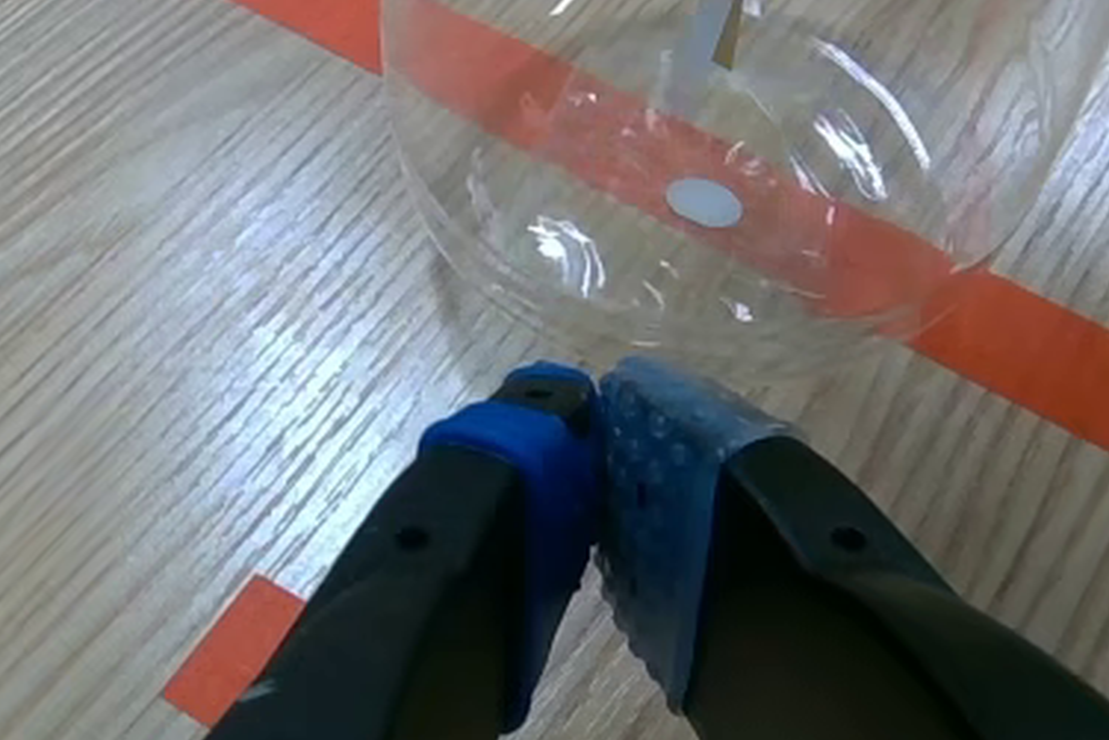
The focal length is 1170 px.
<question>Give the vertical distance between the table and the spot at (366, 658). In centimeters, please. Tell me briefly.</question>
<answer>It's 5.5 cm up.</answer>
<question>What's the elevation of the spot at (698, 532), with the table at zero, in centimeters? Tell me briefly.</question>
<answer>It's 2.9 cm up.</answer>
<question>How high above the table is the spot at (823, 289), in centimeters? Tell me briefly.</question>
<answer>Its height is 0.0 cm.</answer>
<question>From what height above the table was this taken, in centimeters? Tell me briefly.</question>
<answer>It's 14.6 cm up.</answer>
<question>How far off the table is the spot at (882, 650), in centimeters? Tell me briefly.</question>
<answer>It's 5.0 cm up.</answer>
